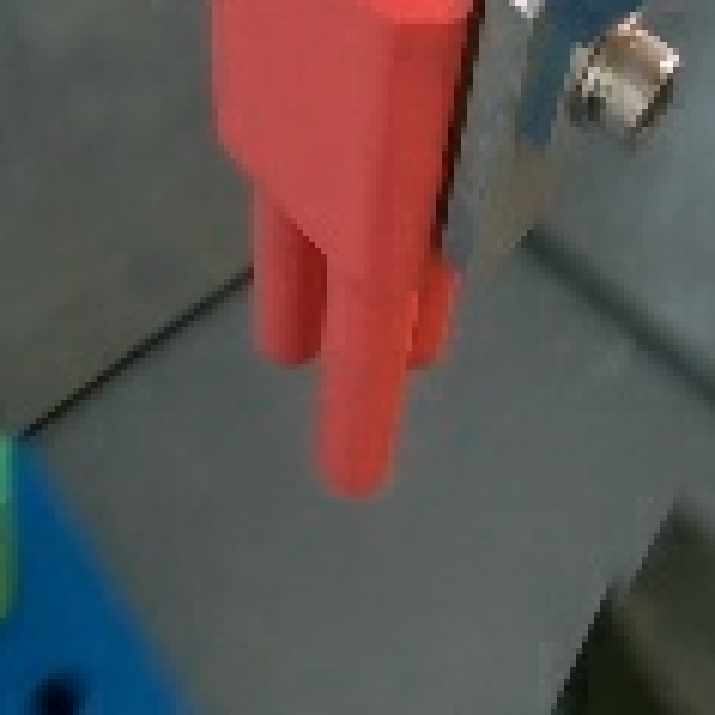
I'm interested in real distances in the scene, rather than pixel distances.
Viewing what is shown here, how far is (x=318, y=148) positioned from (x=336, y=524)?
37.0cm

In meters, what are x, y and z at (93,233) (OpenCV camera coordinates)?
(-0.142, -0.050, 0.499)

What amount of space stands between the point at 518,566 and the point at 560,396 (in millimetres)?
106

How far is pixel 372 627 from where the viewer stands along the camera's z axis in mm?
459

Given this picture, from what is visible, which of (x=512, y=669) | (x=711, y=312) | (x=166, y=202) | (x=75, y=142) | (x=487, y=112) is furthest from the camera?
(x=711, y=312)

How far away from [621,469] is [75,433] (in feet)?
0.99

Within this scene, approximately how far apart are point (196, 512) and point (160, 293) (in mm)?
104

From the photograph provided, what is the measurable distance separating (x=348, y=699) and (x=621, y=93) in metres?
0.36

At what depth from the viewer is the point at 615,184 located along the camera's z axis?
24.89 inches

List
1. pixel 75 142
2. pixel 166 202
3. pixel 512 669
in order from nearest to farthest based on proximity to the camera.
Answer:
pixel 512 669 → pixel 75 142 → pixel 166 202

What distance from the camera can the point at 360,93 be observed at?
115 millimetres

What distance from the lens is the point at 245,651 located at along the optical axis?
0.44m

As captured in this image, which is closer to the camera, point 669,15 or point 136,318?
point 136,318

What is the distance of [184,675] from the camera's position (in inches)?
16.69

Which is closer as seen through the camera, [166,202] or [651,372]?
[166,202]

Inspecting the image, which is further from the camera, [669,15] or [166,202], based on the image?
[669,15]

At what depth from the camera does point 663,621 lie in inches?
19.16

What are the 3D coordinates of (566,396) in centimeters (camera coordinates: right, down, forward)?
(12.2, 1.7, 57.5)

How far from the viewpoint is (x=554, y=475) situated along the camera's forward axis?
0.54 metres

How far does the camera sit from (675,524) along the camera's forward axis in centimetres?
49.0

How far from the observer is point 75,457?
0.48m

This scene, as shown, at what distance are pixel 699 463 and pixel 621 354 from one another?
0.231 ft

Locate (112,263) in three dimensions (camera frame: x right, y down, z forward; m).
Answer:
(-0.133, -0.038, 0.506)
